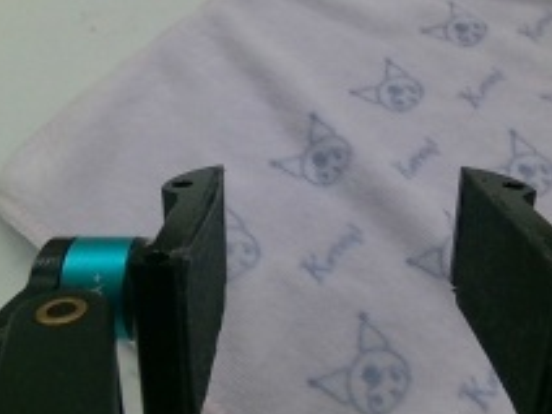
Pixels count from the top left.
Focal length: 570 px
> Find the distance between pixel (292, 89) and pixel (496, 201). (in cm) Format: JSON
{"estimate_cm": 15.3}
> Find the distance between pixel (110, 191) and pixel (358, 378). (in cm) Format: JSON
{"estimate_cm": 10.7}
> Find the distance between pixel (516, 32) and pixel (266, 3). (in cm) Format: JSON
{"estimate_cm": 11.7}
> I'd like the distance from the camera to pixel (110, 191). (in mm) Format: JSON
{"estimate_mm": 205}
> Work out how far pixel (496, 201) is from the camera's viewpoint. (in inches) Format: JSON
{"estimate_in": 3.6}
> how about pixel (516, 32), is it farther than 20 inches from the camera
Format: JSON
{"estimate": false}
